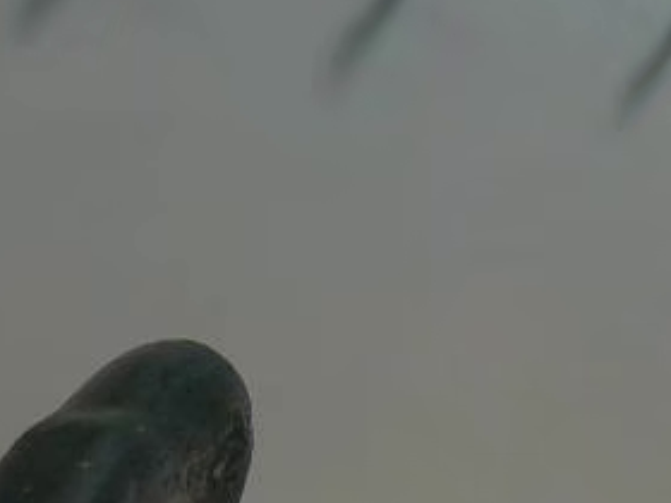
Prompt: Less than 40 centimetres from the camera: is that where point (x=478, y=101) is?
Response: Yep

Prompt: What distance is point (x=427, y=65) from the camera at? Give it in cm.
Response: The z-distance from the camera to point (x=427, y=65) is 20 centimetres.

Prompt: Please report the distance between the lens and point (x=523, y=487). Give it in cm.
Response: Point (x=523, y=487) appears at a camera distance of 23 centimetres.

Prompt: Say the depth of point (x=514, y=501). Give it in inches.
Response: In camera coordinates, point (x=514, y=501) has a depth of 9 inches.

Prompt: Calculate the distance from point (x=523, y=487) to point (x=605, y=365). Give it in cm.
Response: The 3D distance between point (x=523, y=487) and point (x=605, y=365) comes to 4 centimetres.

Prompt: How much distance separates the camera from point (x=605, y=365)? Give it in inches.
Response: The range from the camera to point (x=605, y=365) is 9 inches.

